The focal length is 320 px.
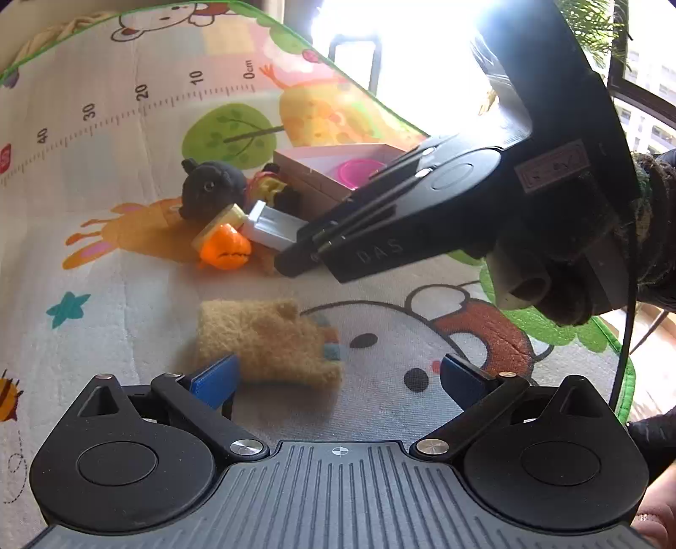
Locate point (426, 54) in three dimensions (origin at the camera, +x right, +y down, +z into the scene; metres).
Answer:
(0.731, -1.879, 2.087)

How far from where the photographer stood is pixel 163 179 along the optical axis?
42.0 cm

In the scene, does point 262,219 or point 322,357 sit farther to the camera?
point 262,219

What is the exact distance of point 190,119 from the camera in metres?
0.436

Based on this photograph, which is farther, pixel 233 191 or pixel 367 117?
pixel 367 117

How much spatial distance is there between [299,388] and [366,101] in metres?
0.612

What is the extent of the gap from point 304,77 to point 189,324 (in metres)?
0.551

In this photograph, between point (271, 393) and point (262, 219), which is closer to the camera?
point (271, 393)

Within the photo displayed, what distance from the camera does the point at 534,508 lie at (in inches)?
1.42

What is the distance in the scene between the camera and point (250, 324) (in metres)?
0.191

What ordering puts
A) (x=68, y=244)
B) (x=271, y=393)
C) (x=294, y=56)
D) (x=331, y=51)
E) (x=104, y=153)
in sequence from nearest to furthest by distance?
(x=271, y=393)
(x=68, y=244)
(x=104, y=153)
(x=294, y=56)
(x=331, y=51)

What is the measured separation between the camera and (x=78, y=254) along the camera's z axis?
0.251 metres

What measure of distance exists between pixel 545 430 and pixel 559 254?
0.089 meters

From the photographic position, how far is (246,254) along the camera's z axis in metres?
0.260

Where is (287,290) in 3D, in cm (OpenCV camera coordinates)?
(-4.2, 0.9, 26.0)

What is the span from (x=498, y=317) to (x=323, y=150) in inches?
12.12

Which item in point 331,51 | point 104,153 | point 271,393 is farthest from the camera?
point 331,51

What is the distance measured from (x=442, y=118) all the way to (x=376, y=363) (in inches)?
104.77

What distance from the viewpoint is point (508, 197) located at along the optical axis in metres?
0.099

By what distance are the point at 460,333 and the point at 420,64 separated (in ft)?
9.087

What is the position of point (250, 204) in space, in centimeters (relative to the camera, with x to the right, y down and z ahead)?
(-9.5, -8.0, 32.5)

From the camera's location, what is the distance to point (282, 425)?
6.38 inches

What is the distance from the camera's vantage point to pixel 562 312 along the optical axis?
0.140 metres
